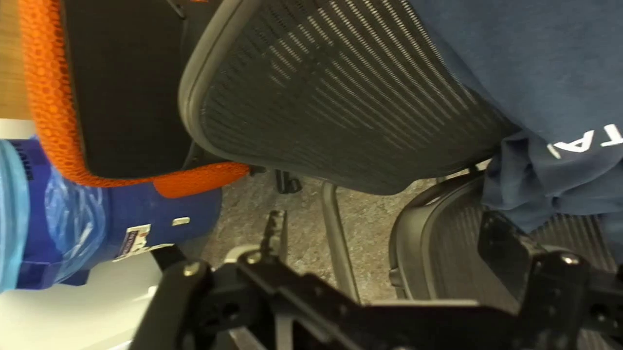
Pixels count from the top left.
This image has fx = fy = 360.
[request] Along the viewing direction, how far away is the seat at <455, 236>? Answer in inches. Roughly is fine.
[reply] Around 27 inches
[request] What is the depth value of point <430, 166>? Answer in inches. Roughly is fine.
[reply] Around 21 inches
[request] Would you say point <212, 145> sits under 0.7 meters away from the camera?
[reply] Yep
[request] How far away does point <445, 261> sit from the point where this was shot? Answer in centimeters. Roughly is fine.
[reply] Around 68 centimeters
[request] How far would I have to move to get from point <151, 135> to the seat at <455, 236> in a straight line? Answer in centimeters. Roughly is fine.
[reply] Around 63 centimeters
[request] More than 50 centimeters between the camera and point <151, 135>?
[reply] Yep
